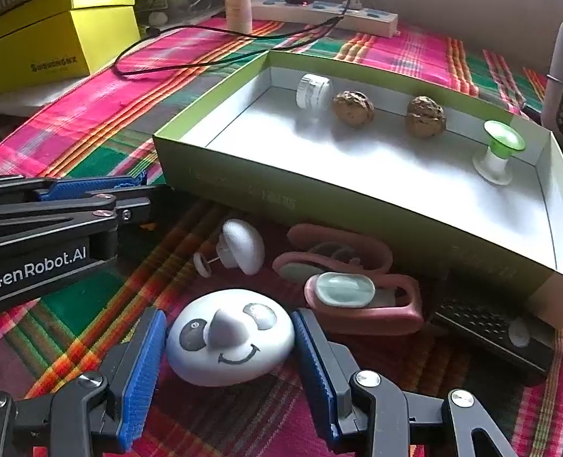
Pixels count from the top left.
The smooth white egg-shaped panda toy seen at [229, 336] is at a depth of 3.9 inches.
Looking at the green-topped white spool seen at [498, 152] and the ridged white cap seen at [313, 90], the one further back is the ridged white cap.
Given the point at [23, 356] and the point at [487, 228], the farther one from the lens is the point at [487, 228].
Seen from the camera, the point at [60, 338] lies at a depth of 4.8 inches.
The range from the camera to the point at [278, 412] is 4.3 inches.
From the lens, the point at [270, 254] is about 6.2 inches away.
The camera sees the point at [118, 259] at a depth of 6.1 inches.
